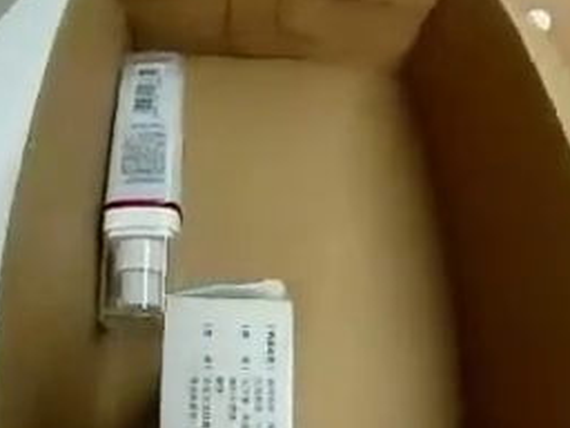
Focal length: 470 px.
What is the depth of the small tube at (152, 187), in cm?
17.2
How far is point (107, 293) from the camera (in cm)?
16.4
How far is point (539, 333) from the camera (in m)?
0.129
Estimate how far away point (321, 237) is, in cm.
19.0
